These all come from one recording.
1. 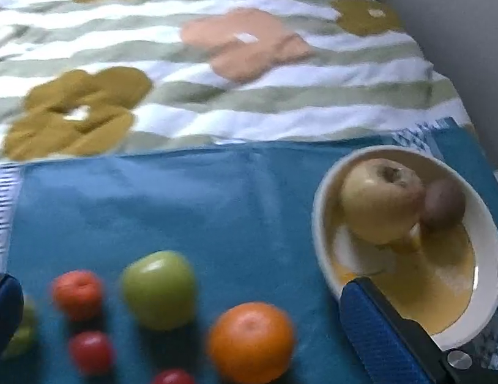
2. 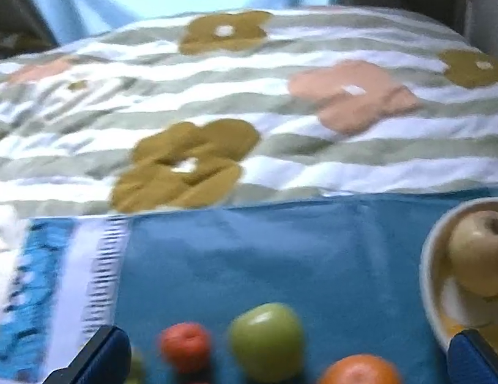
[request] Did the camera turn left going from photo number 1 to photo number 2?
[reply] Yes.
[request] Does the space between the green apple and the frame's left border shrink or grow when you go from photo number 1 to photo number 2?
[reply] Grow.
